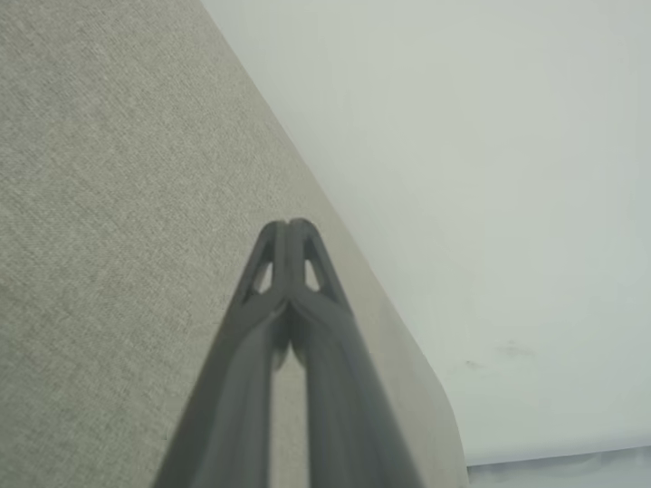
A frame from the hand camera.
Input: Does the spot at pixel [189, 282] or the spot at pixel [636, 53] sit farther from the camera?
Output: The spot at pixel [636, 53], by depth.
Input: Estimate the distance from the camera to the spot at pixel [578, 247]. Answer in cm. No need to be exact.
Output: 77 cm.
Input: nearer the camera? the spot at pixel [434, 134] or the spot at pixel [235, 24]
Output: The spot at pixel [235, 24] is nearer.
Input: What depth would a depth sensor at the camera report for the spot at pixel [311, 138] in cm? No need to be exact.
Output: Depth: 64 cm.
